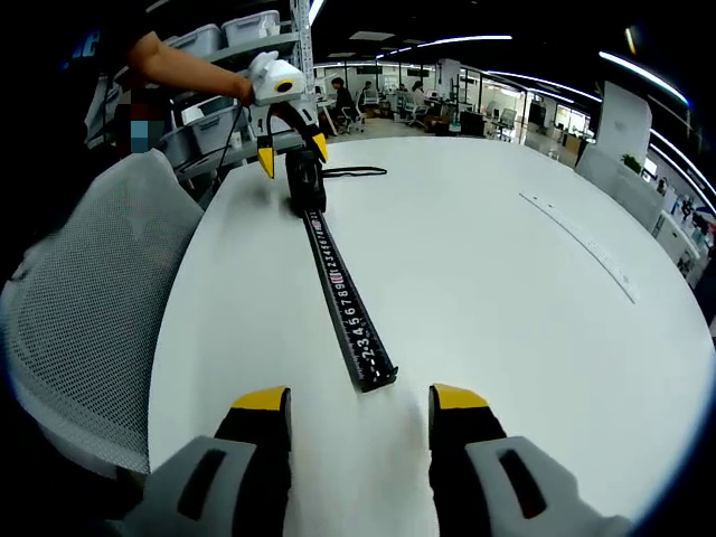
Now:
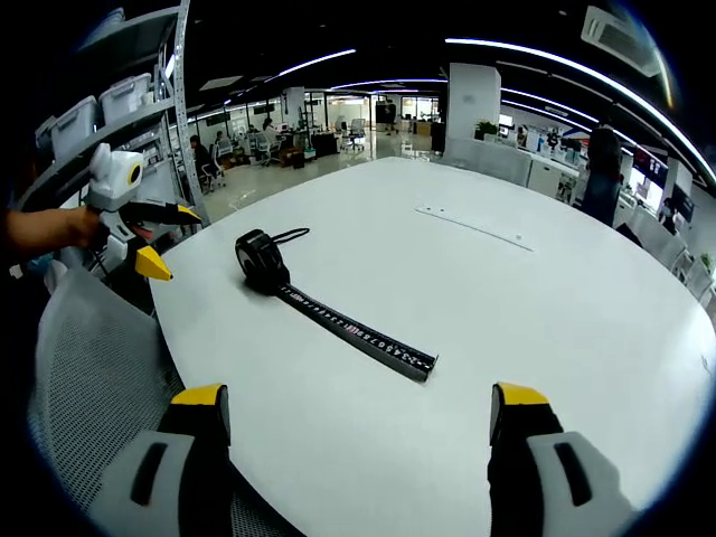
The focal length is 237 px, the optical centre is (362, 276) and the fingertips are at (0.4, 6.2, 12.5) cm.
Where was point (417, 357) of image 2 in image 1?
[376, 353]
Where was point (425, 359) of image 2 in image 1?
[383, 364]
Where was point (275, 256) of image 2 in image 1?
[310, 177]
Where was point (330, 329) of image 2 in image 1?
[318, 267]
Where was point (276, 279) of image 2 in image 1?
[310, 201]
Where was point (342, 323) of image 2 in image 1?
[333, 267]
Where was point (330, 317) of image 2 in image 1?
[328, 255]
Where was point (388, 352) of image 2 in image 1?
[348, 326]
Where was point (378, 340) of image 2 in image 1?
[351, 304]
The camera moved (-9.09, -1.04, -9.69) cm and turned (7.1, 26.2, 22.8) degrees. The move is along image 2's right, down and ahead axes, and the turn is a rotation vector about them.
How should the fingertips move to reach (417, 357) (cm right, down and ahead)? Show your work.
Match in image 1: (376, 353)
Lens distortion: small
Corrected for the turn = (376, 353) rotated by (-7.1, -26.2, -22.8) degrees = (303, 402)
Parallax in x = 303 - 417 = -114 px
Pixels from centre = 303 - 362 = -59 px
Depth = (focal length × move right - pixels from centre × move ahead) / parallax = (237 × (-9.09) - (-59) × (-9.69)) / (-114) = (-2154.33 - 571.71) / (-114) = -2726.04 / (-114) = 23.9 cm
Right of the camera ≈ 5.9 cm
Down from the camera ≈ 8.7 cm
From the fingertips = (right, down, depth) - fingertips = (5.9, 8.7, 23.9) - (0.4, 6.2, 12.5) = (5.5, 2.5, 11.4) cm
If I closed now, would that point be between the fingertips? no
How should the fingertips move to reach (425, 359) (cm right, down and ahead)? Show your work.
Match in image 1: (383, 364)
Lens distortion: small
Corrected for the turn = (383, 364) rotated by (-7.1, -26.2, -22.8) degrees = (315, 408)
Parallax in x = 315 - 425 = -110 px
Pixels from centre = 315 - 362 = -47 px
Depth = (focal length × move right - pixels from centre × move ahead) / parallax = (237 × (-9.09) - (-47) × (-9.69)) / (-110) = (-2154.33 - 455.43) / (-110) = -2609.76 / (-110) = 23.7 cm
Right of the camera ≈ 6.7 cm
Down from the camera ≈ 8.9 cm
From the fingertips = (right, down, depth) - fingertips = (6.7, 8.9, 23.7) - (0.4, 6.2, 12.5) = (6.3, 2.7, 11.2) cm
If I closed now, would that point be between the fingertips? no
